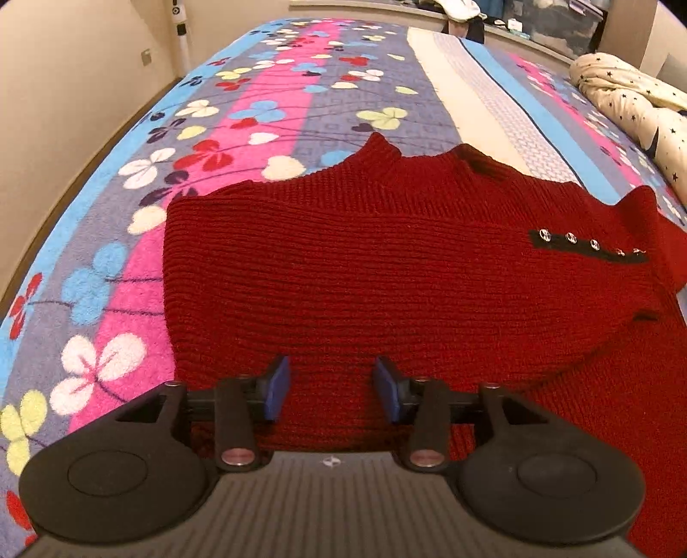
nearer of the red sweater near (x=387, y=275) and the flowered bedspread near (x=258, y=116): the red sweater
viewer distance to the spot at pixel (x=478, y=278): 0.188 m
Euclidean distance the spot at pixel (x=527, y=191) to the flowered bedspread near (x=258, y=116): 0.324 m
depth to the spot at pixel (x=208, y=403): 0.088 m
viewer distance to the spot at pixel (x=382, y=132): 0.344 m
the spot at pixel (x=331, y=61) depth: 0.523 m
